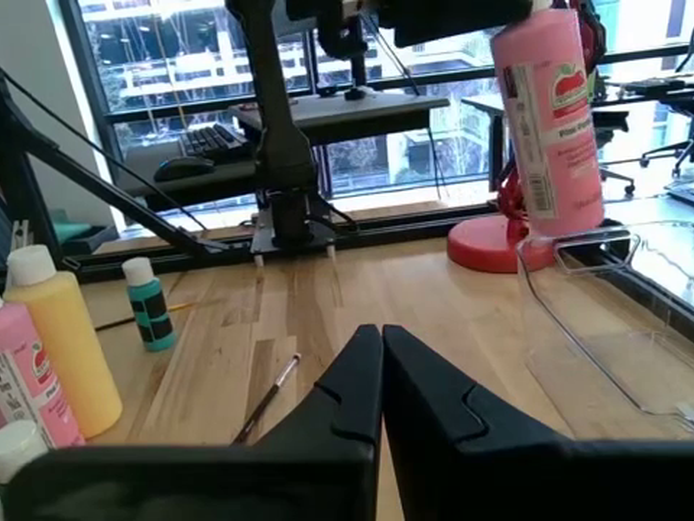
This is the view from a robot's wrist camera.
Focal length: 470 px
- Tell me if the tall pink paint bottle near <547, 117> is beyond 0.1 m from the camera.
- Yep.
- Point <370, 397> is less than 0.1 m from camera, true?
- Yep.
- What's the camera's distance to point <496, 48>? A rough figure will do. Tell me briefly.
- 0.3 m or so.
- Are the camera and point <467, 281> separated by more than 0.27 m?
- Yep.
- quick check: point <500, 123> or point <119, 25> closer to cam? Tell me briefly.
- Point <500, 123> sits closer.
